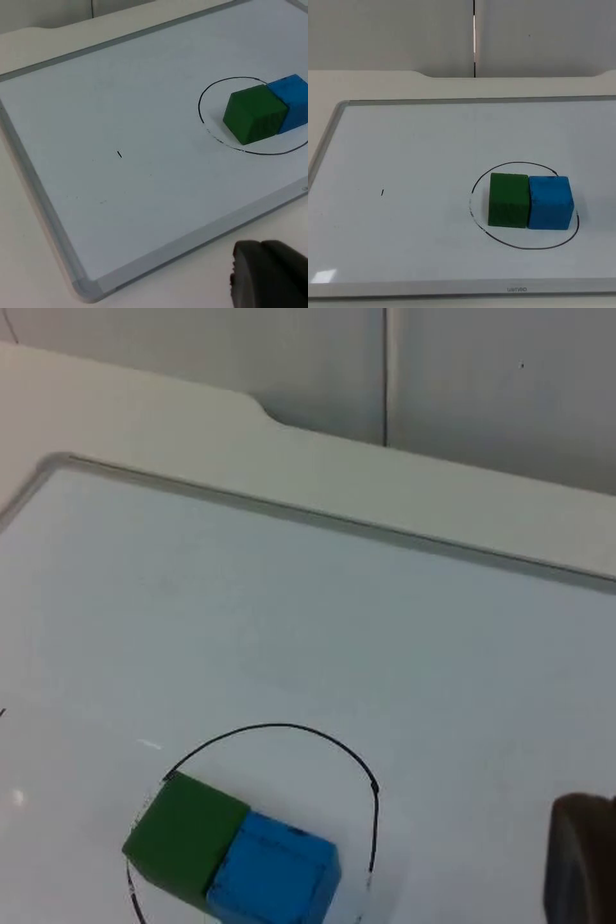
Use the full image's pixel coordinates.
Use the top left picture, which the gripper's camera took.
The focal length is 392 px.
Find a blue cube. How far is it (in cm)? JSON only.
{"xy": [292, 103], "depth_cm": 48.6}
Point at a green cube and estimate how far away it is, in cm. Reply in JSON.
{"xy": [253, 115], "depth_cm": 47.7}
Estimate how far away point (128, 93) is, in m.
0.59
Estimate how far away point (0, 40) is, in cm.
69.9
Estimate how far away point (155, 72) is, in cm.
61.7
